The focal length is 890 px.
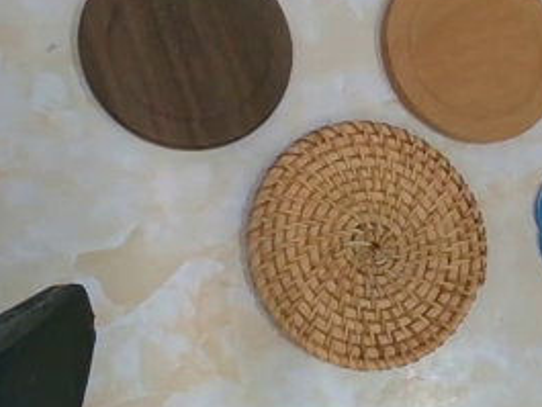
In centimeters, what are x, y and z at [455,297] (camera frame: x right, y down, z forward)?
(8.1, 4.1, 38.4)

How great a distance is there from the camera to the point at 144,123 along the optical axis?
0.370m

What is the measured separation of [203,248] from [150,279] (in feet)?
0.082

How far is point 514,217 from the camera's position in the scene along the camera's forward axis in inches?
15.83

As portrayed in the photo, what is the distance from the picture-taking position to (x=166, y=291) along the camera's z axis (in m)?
0.364

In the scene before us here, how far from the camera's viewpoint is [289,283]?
0.369m

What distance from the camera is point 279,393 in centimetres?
36.6

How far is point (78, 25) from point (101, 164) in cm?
6.0

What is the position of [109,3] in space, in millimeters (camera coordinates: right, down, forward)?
(-67, -84, 375)

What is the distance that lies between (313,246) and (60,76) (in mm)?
126

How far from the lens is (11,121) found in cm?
36.3

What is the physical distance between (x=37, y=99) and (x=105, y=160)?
1.44 inches

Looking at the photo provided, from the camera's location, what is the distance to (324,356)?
0.367 metres

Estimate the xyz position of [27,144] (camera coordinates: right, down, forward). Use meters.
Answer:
(-0.097, -0.024, 0.363)

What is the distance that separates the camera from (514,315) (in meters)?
0.393

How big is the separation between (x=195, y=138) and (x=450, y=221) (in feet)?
0.387

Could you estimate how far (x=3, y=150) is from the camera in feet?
1.182
